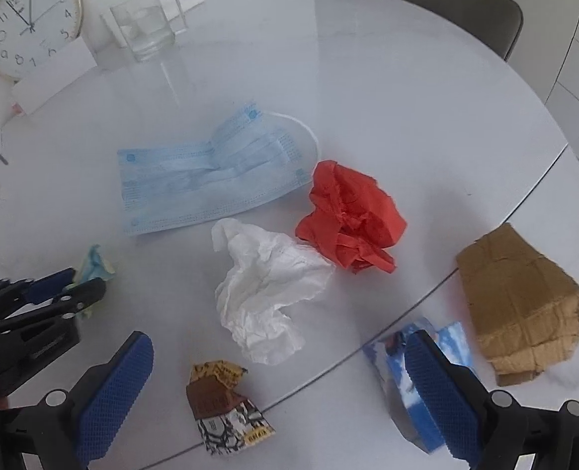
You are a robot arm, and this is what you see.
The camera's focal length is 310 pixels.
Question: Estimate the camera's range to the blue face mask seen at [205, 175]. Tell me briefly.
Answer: Looks like 26.3 cm.

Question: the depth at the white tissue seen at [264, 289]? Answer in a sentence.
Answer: It's roughly 20.6 cm from the lens.

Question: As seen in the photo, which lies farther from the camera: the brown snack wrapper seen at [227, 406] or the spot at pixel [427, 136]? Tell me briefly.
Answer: Farther: the spot at pixel [427, 136]

